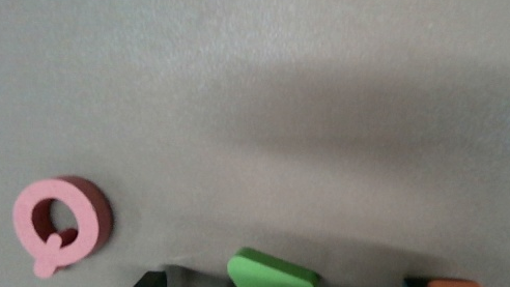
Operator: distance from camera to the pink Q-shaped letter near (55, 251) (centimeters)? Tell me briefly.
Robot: 14.4 cm from the camera.
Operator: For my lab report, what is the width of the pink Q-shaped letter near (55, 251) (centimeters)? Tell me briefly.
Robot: Roughly 3.5 cm.
